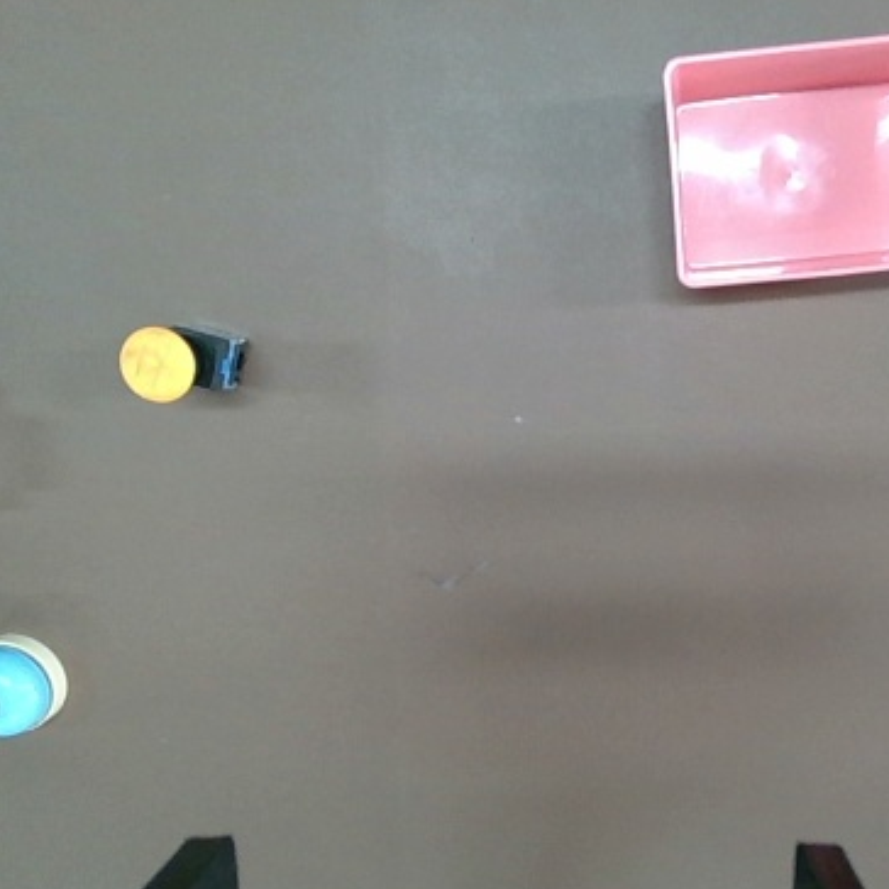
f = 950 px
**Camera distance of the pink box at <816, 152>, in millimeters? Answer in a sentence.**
In this image, the depth of the pink box at <816, 152> is roughly 528 mm.

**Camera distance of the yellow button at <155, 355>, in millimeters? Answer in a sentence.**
In this image, the depth of the yellow button at <155, 355> is roughly 488 mm.

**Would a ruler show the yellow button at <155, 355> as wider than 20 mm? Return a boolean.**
true

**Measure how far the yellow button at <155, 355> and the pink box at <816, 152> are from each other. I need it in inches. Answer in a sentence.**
The straight-line distance between the yellow button at <155, 355> and the pink box at <816, 152> is 14.8 in.

